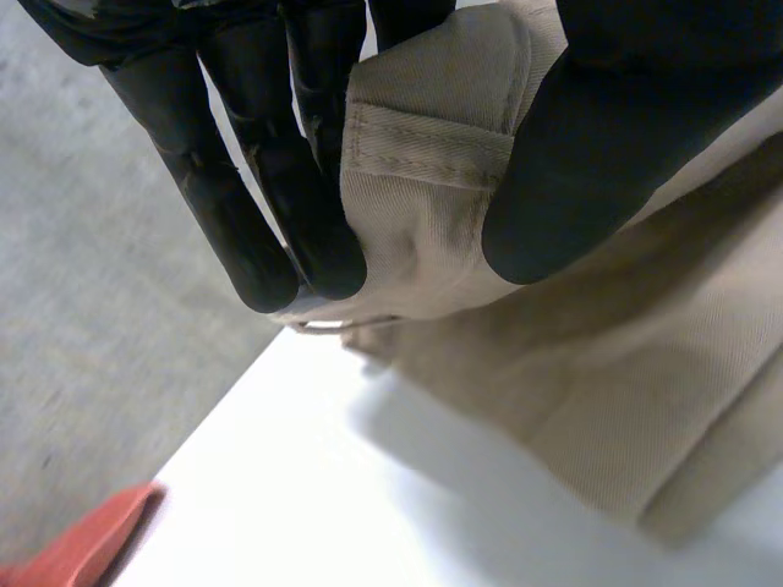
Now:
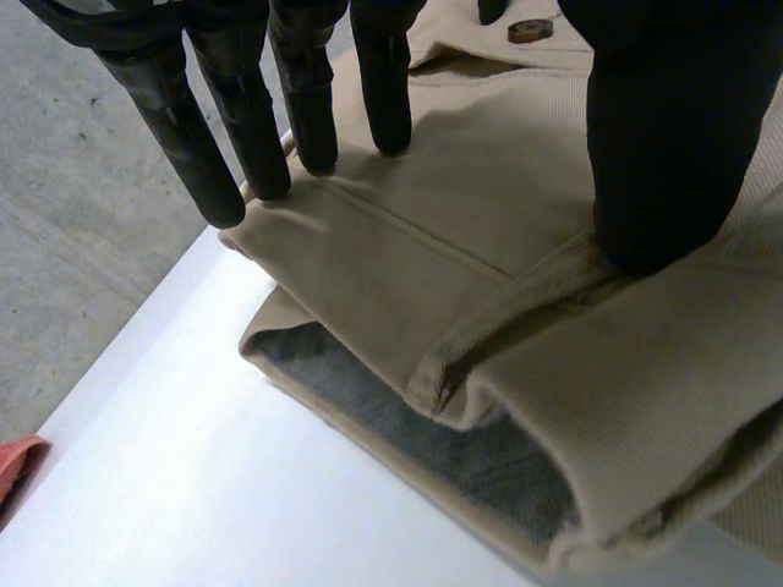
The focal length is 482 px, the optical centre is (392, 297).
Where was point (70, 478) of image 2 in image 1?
[188, 521]
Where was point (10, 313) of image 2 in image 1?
[144, 376]
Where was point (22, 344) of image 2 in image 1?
[150, 402]
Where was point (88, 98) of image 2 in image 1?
hidden
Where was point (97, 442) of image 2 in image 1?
[210, 492]
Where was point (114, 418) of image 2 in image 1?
[224, 473]
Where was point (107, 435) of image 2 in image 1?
[219, 488]
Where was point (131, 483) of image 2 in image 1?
[243, 528]
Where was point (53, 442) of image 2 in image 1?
[169, 489]
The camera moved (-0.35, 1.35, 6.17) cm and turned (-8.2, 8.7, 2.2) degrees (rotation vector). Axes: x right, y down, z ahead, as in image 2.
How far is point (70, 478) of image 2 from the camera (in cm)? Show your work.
Same point in image 1: (188, 521)
Lens distortion: small
Without the rotation = (188, 521) rotated by (8.2, -8.7, -2.2) degrees = (118, 464)
Disparity in x = 118 − 70 = 48 px
Pixels from centre = 118 − 392 = -274 px
Depth = (focal length × move right − pixels from centre × move ahead) ÷ disparity = (482 × (-0.35) − (-274) × 6.17) ÷ 48 = (-168.7 − (-1690.58)) ÷ 48 = 1521.88 ÷ 48 = 31.7 cm
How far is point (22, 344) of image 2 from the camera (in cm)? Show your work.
Same point in image 1: (150, 402)
Lens distortion: small
Without the rotation = (150, 402) rotated by (8.2, -8.7, -2.2) degrees = (61, 349)
Disparity in x = 61 − 22 = 39 px
Pixels from centre = 61 − 392 = -331 px
Depth = (focal length × move right − pixels from centre × move ahead) ÷ disparity = (482 × (-0.35) − (-331) × 6.17) ÷ 39 = (-168.7 − (-2042.27)) ÷ 39 = 1873.57 ÷ 39 = 48.0 cm
